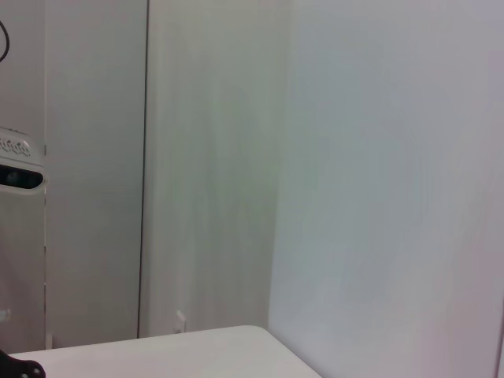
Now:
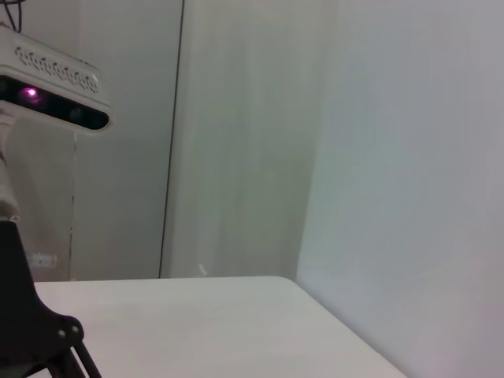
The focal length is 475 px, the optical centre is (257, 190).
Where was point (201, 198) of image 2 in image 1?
[175, 242]
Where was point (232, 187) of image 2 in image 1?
[204, 231]
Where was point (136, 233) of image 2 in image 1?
[112, 281]
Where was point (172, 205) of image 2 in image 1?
[147, 251]
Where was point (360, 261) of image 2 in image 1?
[325, 307]
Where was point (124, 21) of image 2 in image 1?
[89, 73]
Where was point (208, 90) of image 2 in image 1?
[175, 135]
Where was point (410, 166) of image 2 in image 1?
[363, 213]
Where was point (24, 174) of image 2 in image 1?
out of view
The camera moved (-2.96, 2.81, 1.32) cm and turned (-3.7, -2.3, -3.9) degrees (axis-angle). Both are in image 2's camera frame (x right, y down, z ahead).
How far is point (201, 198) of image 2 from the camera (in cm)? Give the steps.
Match in image 1: (175, 242)
Lens distortion: small
Corrected for the turn = (175, 242) rotated by (3.7, 2.3, 3.9) degrees = (193, 206)
Disparity in x = 193 − 201 = -8 px, too small to triangulate
Depth ≈ 154.9 cm
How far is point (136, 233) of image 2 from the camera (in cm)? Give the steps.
Match in image 1: (112, 281)
Lens distortion: small
Corrected for the turn = (112, 281) rotated by (3.7, 2.3, 3.9) degrees = (129, 240)
Disparity in x = 129 − 136 = -7 px, too small to triangulate
Depth ≈ 192.6 cm
